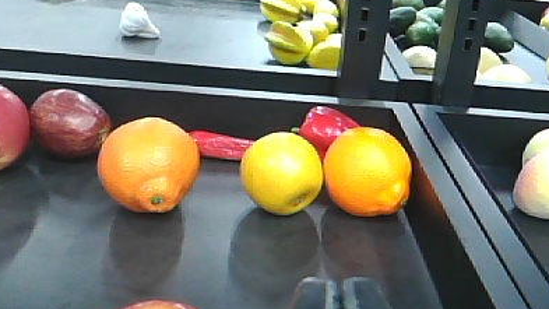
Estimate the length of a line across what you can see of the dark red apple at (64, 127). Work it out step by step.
Physical size ~ 7.2 cm
Edge pixels: (49, 153), (84, 95)
Size in pixels = sqrt((84 - 49)**2 + (153 - 95)**2) = 68 px
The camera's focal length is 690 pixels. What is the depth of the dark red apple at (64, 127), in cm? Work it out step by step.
Distance = focal length * physical size / size in pixels = 690 * 7.2 / 68 = 73.1 cm
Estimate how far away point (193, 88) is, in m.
0.839
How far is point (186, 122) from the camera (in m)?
0.838
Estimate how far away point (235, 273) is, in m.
0.612
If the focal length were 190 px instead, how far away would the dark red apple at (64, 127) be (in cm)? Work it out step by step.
Distance = focal length * physical size / size in pixels = 190 * 7.2 / 68 = 20.1 cm
